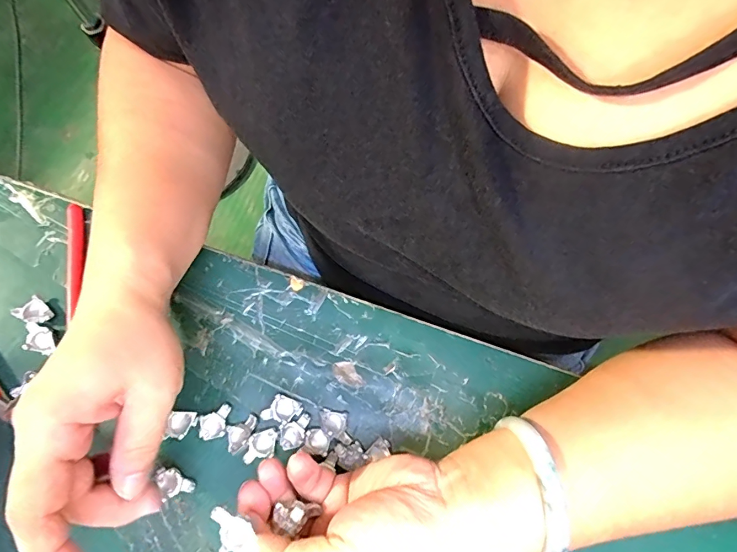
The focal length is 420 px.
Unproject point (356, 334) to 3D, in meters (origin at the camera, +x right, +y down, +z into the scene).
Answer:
(-0.009, 0.039, 0.275)

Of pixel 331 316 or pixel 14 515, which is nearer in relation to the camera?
pixel 14 515

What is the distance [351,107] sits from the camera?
0.18 meters

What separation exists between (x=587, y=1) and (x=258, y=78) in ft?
0.44

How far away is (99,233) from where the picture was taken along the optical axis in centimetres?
22.7

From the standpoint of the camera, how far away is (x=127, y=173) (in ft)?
0.79

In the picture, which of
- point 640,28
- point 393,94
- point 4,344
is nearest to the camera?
point 640,28

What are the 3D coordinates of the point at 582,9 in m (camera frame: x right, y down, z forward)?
(0.072, -0.090, 0.148)

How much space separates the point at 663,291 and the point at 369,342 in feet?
0.52

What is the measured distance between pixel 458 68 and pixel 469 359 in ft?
0.59

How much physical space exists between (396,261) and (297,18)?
0.444ft

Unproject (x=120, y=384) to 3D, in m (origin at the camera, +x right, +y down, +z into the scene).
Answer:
(-0.113, 0.049, 0.184)

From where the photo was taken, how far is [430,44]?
0.516ft

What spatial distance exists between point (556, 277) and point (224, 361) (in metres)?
0.20

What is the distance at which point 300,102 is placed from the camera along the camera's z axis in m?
0.19

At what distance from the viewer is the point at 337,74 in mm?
176

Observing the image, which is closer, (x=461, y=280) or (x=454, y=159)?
(x=454, y=159)

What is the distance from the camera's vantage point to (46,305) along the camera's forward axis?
10.36 inches

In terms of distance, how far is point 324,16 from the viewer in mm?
164

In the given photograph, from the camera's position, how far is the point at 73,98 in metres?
1.15

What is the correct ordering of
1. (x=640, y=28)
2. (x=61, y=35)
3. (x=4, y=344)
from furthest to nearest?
(x=61, y=35) → (x=4, y=344) → (x=640, y=28)

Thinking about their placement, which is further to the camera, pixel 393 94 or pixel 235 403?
pixel 235 403

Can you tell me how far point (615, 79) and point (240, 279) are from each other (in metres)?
0.23
